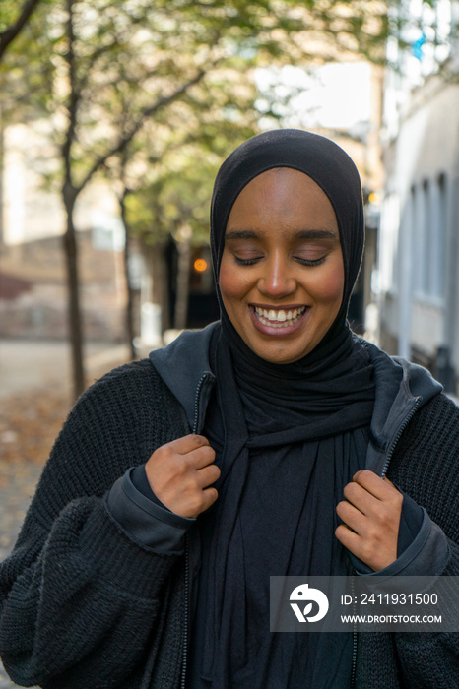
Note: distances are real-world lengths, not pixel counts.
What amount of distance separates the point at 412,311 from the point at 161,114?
256 inches

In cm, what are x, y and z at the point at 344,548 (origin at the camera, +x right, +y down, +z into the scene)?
(23, 41, 183)

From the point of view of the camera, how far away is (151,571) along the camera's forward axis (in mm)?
1718

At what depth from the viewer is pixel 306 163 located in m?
1.81

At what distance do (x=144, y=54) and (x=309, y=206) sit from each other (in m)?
11.2

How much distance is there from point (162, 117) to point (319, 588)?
13.3 meters

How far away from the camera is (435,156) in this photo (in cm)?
1545

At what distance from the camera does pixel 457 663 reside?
5.77 feet

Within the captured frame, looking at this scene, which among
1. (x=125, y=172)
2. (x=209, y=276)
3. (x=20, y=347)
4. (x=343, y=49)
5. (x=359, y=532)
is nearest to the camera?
(x=359, y=532)

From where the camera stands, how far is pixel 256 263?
6.01ft

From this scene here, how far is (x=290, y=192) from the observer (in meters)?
1.79

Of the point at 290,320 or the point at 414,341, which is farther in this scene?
the point at 414,341

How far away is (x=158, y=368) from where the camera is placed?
1.96 meters

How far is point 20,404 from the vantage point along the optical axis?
14.2m

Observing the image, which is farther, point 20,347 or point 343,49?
point 20,347

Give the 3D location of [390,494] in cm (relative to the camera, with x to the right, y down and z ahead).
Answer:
(30, 28, 172)

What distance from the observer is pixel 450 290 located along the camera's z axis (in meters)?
13.2

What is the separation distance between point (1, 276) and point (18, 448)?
1588 centimetres

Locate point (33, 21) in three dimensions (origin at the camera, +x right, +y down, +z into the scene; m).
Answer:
(-2.12, -3.51, 9.95)

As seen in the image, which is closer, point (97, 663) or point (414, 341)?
point (97, 663)

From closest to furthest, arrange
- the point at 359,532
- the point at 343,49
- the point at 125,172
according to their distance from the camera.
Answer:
the point at 359,532 < the point at 343,49 < the point at 125,172

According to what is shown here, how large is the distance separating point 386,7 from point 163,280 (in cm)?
1358

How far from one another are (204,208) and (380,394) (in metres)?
21.8
